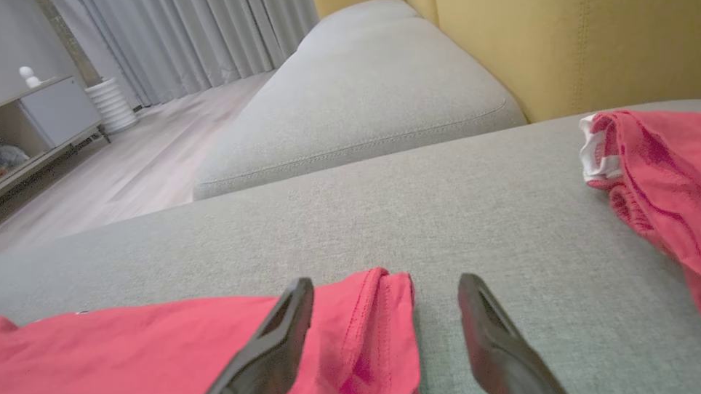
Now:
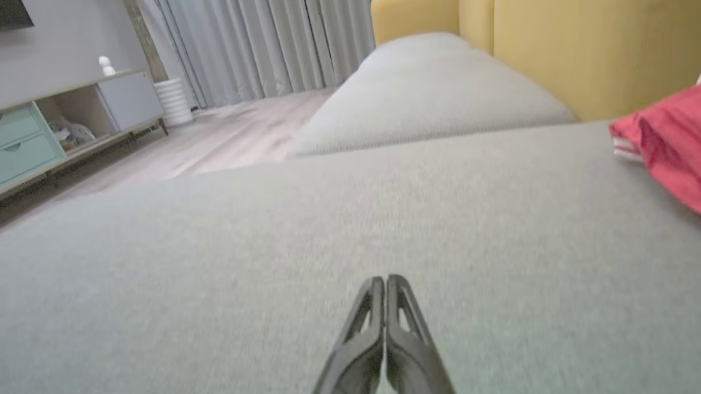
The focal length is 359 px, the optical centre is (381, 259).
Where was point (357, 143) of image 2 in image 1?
[268, 166]
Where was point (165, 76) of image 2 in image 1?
[98, 78]
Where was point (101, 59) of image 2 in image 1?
[22, 69]
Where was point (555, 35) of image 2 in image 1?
[491, 4]
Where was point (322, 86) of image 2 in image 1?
[271, 68]
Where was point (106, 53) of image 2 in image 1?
[27, 62]
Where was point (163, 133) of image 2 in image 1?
[106, 141]
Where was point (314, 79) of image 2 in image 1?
[261, 61]
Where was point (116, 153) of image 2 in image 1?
[56, 170]
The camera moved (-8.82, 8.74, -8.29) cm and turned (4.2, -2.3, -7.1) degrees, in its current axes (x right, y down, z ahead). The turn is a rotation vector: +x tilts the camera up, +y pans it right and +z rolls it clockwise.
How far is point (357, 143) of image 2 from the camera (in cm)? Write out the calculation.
Match in image 1: (268, 166)
Lens distortion: small
Without the rotation = (268, 166) rotated by (-4.2, 2.3, 7.1) degrees = (296, 182)
Shift in x = 296 − 357 = -61 px
Pixels from centre = 296 − 381 = -85 px
Depth = (focal length × move right − pixels from centre × move ahead) ÷ shift = (359 × (-8.82) − (-85) × (-8.29)) ÷ (-61) = (-3166.38 − 704.65) ÷ (-61) = -3871.03 ÷ (-61) = 63.5 cm
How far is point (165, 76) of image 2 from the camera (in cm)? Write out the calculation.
Match in image 1: (98, 78)
Lens distortion: too large to triangulate
Estimated depth ≈ 296.1 cm
